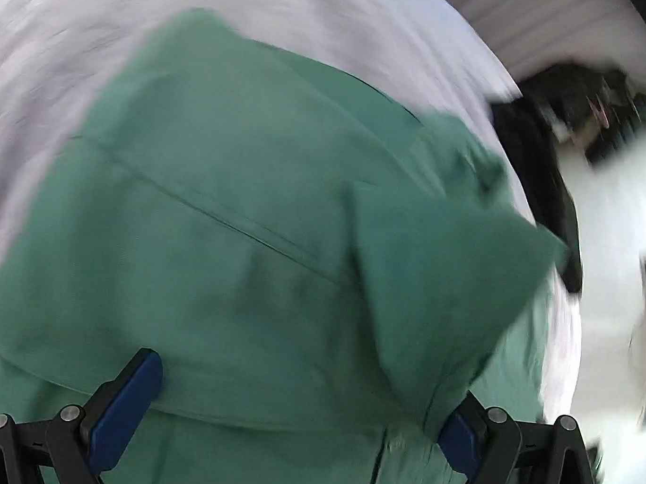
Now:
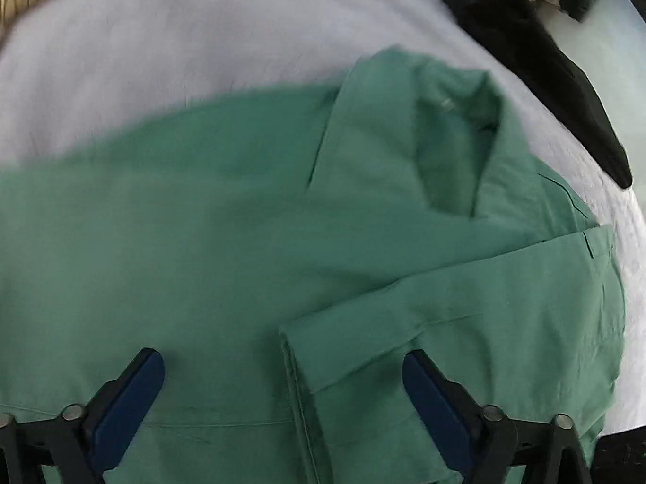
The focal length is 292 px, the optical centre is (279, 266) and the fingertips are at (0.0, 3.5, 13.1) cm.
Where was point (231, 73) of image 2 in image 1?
[362, 71]
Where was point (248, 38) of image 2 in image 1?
[377, 60]
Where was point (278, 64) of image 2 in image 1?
[391, 84]
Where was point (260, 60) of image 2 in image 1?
[381, 76]
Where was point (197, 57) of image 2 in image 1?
[346, 50]
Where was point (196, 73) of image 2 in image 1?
[339, 57]
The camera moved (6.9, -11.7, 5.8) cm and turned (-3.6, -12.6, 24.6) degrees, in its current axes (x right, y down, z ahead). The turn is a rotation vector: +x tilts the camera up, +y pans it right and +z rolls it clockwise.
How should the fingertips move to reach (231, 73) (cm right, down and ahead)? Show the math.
In image 1: (362, 71)
Lens distortion: large, but it mostly cancels out here
With the camera's turn undone = (362, 71) rotated by (3.6, 12.6, -24.6) degrees = (334, -2)
Parallax in x = 334 - 231 = 103 px
Pixels from centre = 334 - 279 = 55 px
Depth = (focal length × move right - pixels from centre × move ahead) / parallax = (292 × 6.9 - 55 × 5.8) / 103 = (2014.8 - 319) / 103 = 1695.8 / 103 = 16.5 cm
Right of the camera ≈ -3.3 cm
Down from the camera ≈ -13.3 cm
Offset = (right, down, depth) - fingertips = (-3.3, -13.3, 16.5) - (0.0, 3.5, 13.1) = (-3.3, -16.8, 3.4) cm
Between the fingers? no
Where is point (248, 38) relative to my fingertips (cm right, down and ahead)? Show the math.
In image 1: (377, 60)
Lens distortion: too large to triangulate
Estimated depth ≈ 15.8 cm
Right of the camera ≈ -2.2 cm
Down from the camera ≈ -16.1 cm
Offset = (right, down, depth) - fingertips = (-2.2, -16.1, 15.8) - (0.0, 3.5, 13.1) = (-2.2, -19.6, 2.7) cm
Between the fingers? no
